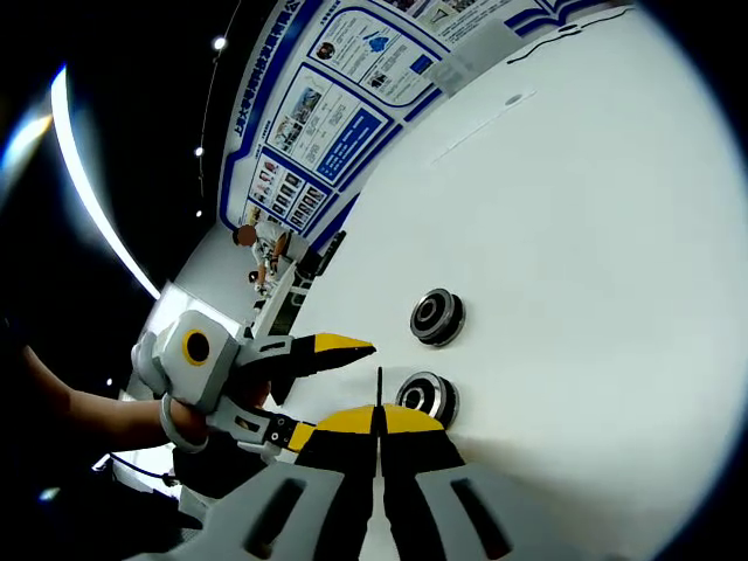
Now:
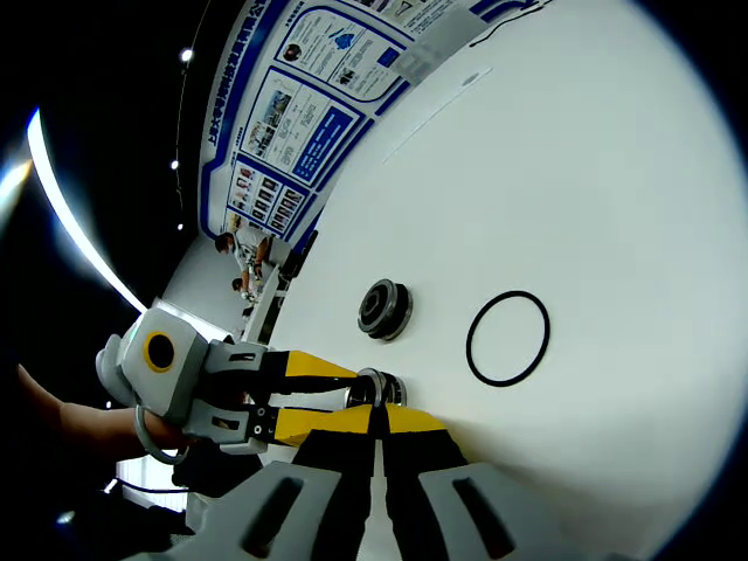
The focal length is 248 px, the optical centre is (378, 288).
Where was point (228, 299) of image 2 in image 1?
[240, 290]
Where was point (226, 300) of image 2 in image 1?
[238, 291]
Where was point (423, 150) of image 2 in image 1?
[467, 164]
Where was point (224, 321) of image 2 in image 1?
[236, 312]
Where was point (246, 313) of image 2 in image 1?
[257, 306]
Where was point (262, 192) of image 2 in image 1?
[284, 187]
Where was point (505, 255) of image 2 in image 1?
[559, 277]
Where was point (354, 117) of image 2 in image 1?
[383, 121]
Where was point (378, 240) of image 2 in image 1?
[421, 248]
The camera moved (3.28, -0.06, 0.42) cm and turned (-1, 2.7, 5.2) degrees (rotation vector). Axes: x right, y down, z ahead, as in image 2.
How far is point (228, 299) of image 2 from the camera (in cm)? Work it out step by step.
Match in image 1: (240, 290)
Lens distortion: too large to triangulate
Depth ~ 391.5 cm
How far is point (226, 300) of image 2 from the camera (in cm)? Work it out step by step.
Match in image 1: (238, 291)
Lens distortion: too large to triangulate
Depth ~ 388.9 cm
